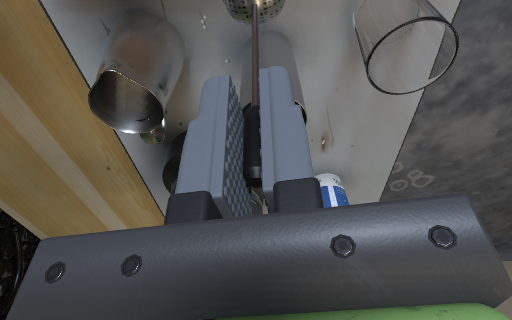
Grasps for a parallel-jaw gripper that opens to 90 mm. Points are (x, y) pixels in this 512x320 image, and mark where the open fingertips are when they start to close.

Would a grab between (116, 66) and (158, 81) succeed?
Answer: No

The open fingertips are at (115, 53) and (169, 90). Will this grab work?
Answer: No

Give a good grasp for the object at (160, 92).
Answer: [[95, 50], [181, 84]]

